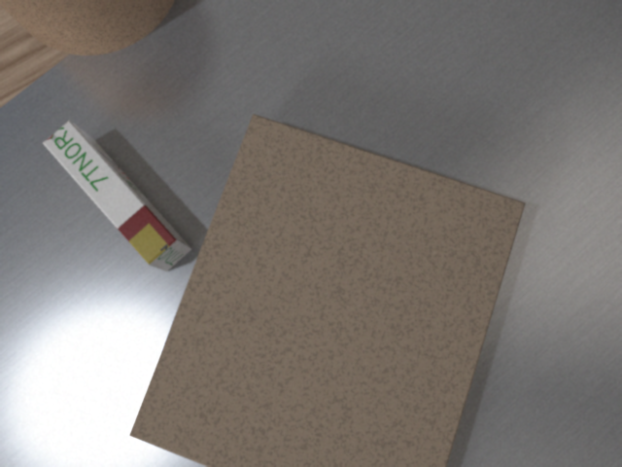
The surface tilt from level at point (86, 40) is 89°.
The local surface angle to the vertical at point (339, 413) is 90°.
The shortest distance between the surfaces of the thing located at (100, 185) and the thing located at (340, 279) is 11mm.
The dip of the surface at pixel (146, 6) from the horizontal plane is 89°.
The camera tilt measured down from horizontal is 80°.
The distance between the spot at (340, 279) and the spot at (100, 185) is 112mm.
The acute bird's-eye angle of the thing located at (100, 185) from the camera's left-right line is 47°.
